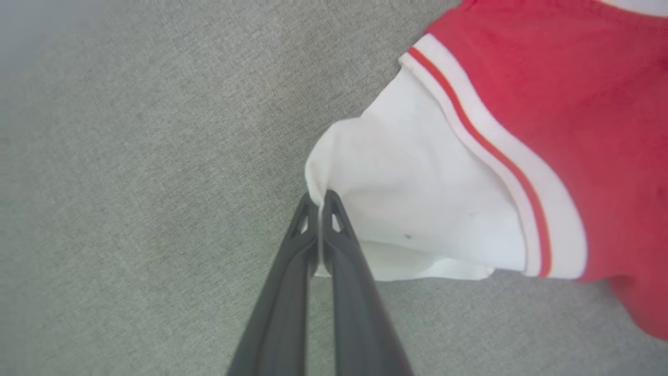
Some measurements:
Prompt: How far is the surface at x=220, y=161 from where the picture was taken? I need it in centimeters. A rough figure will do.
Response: 14 cm.

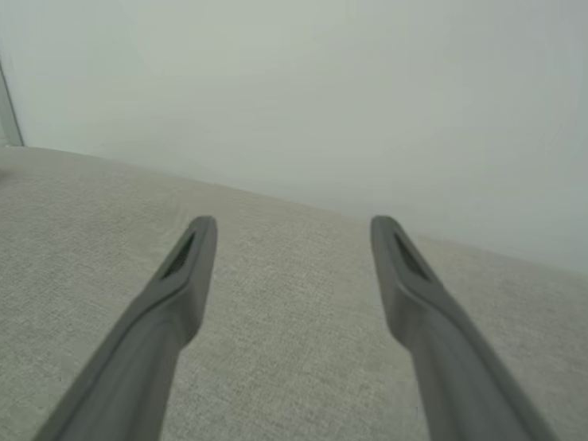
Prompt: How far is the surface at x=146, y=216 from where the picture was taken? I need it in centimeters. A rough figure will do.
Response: 36 cm.

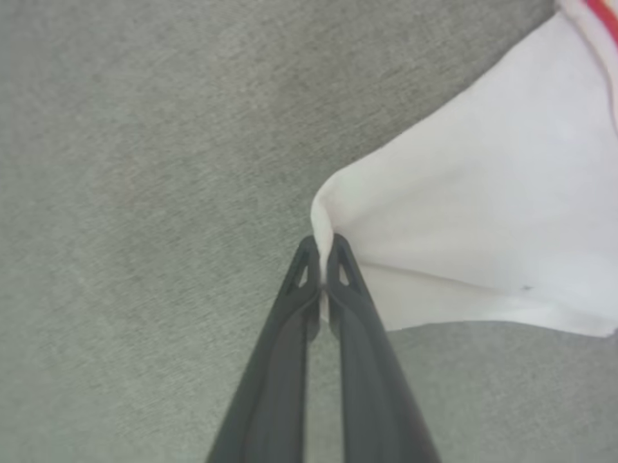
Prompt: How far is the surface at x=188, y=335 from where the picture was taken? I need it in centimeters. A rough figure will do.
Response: 14 cm.

